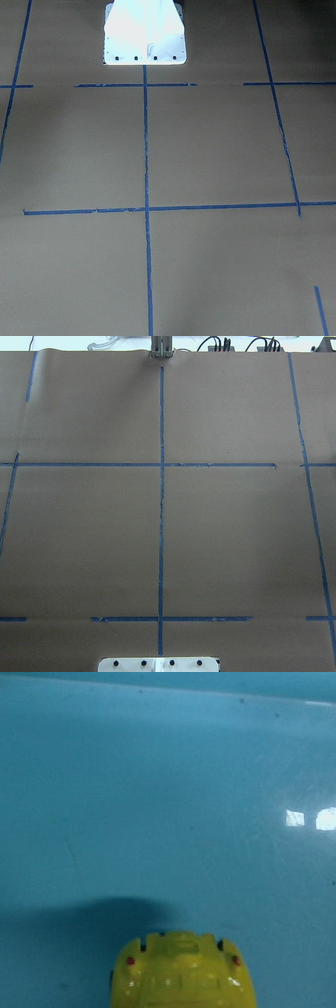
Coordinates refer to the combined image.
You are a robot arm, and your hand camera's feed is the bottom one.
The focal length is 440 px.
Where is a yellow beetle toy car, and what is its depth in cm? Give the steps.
Position in the image: (184, 1001)
Edges: (110, 1002), (255, 1002)
Size in the image = 255 - 110 = 145 px
Real size ~ 4.2 cm
Distance = focal length * real size / size in the image = 440 * 4.2 / 145 = 12.7 cm
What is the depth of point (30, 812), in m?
0.159
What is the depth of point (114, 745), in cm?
15.5
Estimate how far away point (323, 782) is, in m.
0.163
